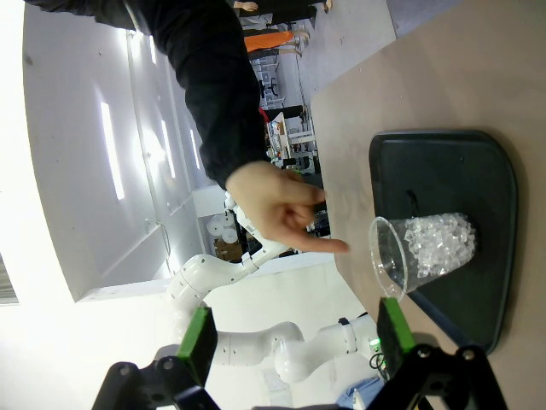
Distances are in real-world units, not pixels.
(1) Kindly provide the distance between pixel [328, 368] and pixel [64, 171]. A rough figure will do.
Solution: ~2.67 meters
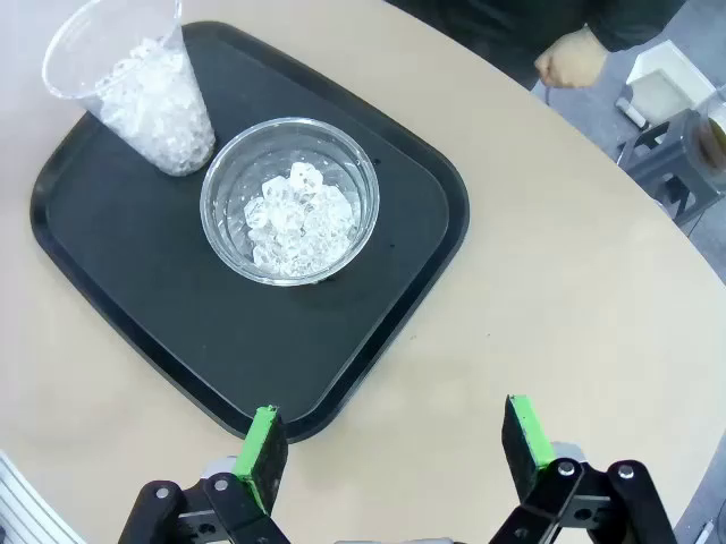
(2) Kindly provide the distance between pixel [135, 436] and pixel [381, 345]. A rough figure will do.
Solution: ~0.22 meters
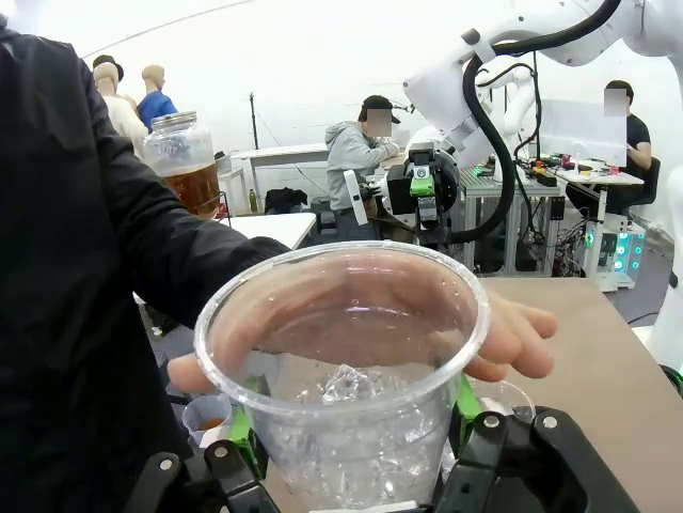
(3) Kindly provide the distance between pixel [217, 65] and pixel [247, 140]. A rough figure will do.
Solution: ~0.87 meters
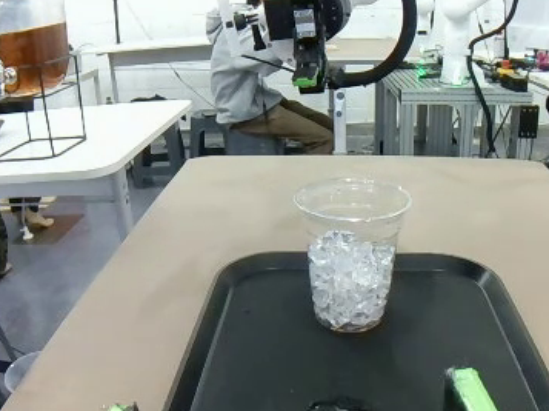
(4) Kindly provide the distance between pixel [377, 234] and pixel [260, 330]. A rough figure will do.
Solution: ~0.13 meters
